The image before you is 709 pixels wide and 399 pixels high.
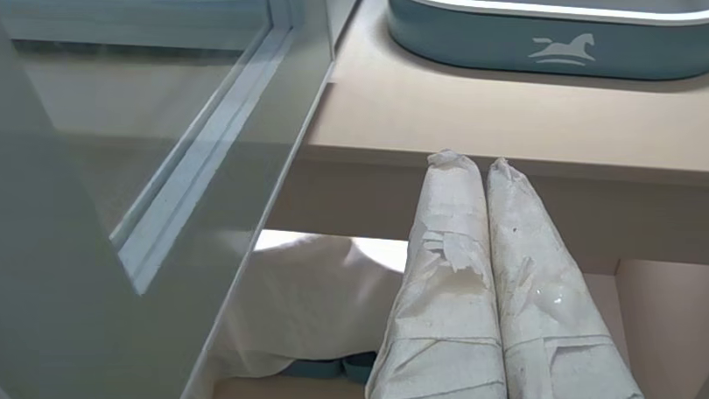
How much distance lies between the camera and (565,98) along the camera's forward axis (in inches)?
18.12

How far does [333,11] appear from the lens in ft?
1.620

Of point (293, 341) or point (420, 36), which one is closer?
point (420, 36)

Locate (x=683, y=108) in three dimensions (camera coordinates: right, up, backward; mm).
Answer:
(271, 76, -438)

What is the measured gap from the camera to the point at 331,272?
2.308 ft

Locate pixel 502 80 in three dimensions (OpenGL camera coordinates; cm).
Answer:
(13.0, 10.5, -48.8)

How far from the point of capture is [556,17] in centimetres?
45.7

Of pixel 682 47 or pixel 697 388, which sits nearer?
pixel 682 47

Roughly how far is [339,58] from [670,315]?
20.16 inches

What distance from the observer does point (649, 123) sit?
42.6 cm

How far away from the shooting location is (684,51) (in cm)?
45.3

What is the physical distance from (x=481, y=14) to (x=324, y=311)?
0.421 meters

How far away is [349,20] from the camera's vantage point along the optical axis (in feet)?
1.899

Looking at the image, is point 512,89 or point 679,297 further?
point 679,297

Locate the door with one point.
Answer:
[89, 120]

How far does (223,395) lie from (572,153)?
0.629 metres

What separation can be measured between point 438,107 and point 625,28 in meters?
0.168

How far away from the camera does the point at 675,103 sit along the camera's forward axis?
17.54 inches
